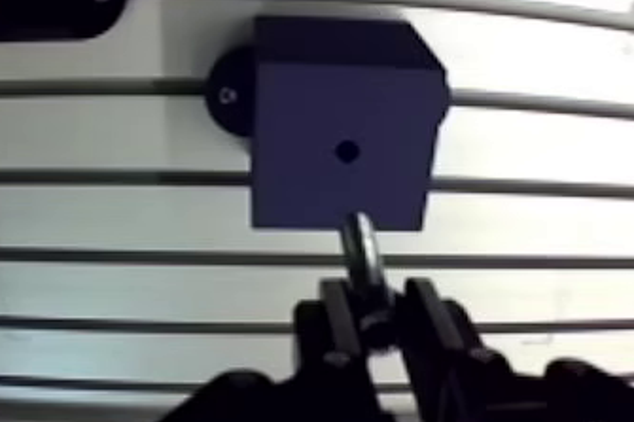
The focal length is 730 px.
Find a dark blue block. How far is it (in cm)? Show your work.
Location: (351, 76)
Edge pixels: (256, 122), (438, 125)
Span in the image = sqrt((438 - 256)**2 + (125 - 122)**2) = 182 px
Real span ~ 7.3 cm
Distance from the camera = focal length * real span / span in the image = 730 * 7.3 / 182 = 29.3 cm
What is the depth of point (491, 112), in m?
0.355
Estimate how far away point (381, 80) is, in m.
0.273
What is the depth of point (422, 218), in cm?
30.6
